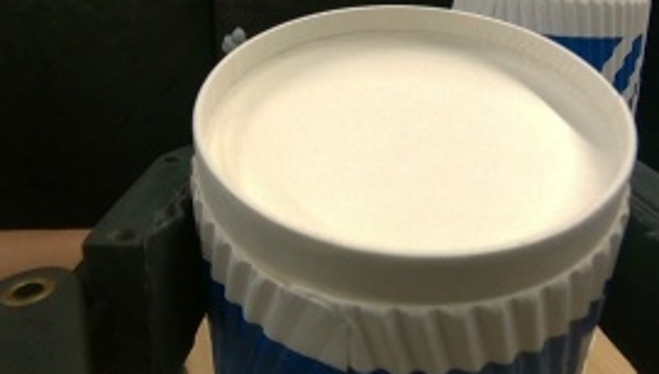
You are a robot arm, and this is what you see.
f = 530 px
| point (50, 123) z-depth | 45.9 inches |
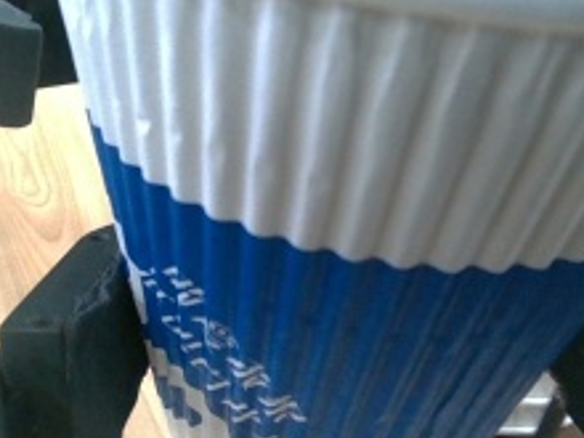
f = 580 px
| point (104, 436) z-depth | 2.9 inches |
